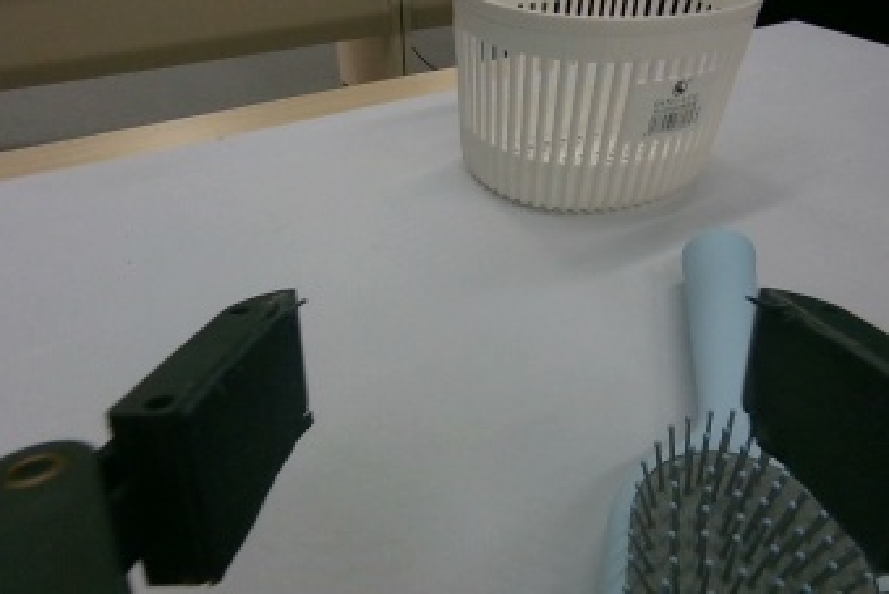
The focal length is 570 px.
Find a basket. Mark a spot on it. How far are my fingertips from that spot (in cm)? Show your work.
Where the fingertips would meet: pixel (529, 318), depth ≈ 11.4 cm
Basket: pixel (600, 77), depth ≈ 24.7 cm
Ahead = object depth − fingertip depth = 24.7 − 11.4 = 13.3 cm
Right of the fingertips ≈ 4.2 cm
Down from the fingertips ≈ -9.6 cm
Total distance = √(ahead² + right² + down²) = √(13.3² + 4.2² + (-9.6)²) = 16.9 cm
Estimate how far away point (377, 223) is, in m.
0.299
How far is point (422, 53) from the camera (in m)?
2.266
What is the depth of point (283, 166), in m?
0.343
